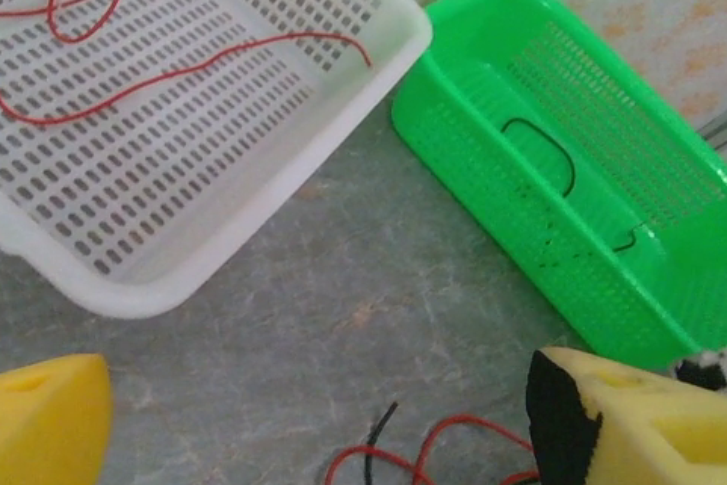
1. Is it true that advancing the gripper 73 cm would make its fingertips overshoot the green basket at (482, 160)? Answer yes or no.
yes
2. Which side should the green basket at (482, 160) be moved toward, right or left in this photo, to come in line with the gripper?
left
